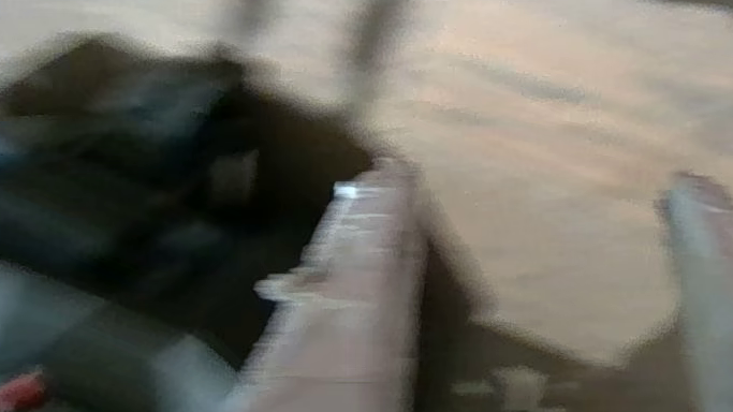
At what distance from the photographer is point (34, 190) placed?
0.43 m

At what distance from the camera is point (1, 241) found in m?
0.40

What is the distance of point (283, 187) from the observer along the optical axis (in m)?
0.58

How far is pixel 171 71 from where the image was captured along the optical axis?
532 mm

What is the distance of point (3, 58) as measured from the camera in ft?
2.01

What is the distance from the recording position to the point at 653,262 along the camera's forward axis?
1.677 ft

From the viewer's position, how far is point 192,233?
1.441 feet
